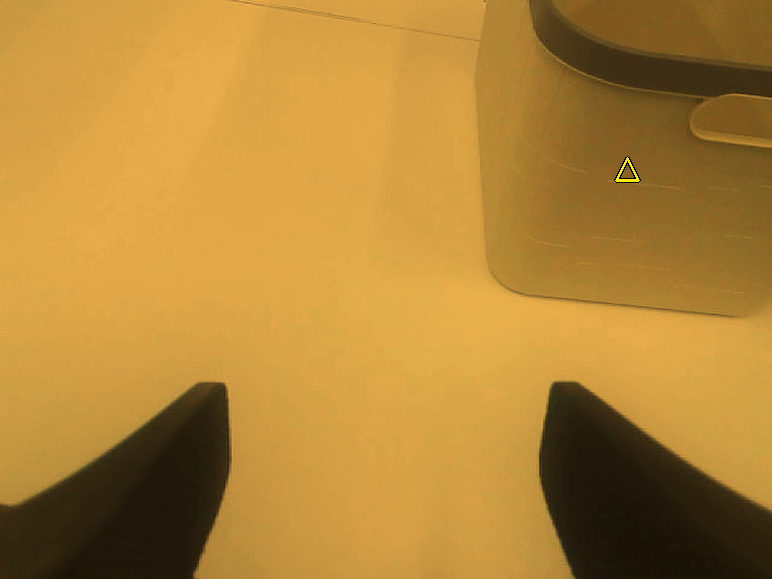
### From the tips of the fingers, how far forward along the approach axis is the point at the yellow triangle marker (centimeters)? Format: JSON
{"estimate_cm": 24.4}

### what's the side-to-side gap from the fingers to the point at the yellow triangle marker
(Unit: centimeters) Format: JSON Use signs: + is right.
{"right_cm": 14.4}

